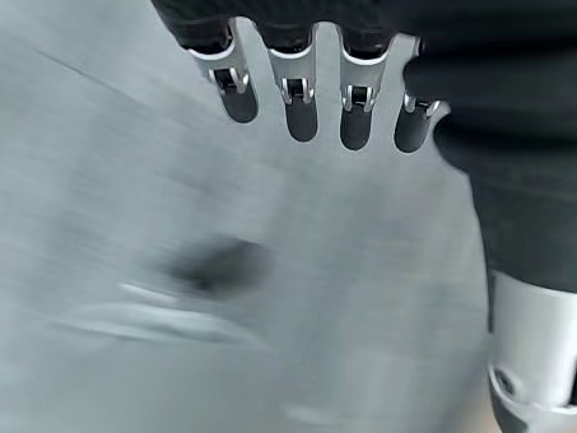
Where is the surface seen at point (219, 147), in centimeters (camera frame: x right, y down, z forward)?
(-9.8, -9.9, 59.4)

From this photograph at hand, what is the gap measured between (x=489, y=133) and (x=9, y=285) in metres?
0.63

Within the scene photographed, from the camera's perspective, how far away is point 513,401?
7.2cm

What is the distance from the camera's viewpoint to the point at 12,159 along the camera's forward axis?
54.6 cm

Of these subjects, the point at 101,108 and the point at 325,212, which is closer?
the point at 101,108

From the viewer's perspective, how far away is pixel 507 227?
0.06 metres

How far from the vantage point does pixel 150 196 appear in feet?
1.90

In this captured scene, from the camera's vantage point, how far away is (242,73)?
0.503ft

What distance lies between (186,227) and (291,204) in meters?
0.16

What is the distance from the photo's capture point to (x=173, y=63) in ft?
1.90

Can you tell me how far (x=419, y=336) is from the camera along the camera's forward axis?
0.67 metres

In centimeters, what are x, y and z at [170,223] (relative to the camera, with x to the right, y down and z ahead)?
(-16.6, 1.1, 58.4)

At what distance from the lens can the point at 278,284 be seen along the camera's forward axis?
616 millimetres

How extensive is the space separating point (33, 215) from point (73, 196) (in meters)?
0.05

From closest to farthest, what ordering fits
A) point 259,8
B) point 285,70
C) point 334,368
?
point 259,8 < point 285,70 < point 334,368

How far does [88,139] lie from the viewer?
56.2 centimetres

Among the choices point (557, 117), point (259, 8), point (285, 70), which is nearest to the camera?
point (557, 117)

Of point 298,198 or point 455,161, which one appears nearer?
point 455,161

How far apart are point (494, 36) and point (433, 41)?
0.01 meters

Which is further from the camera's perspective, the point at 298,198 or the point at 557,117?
the point at 298,198

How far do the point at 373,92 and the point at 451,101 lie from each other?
0.322 feet

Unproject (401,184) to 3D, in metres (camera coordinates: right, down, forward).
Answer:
(0.191, -0.055, 0.654)

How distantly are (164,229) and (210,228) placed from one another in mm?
62
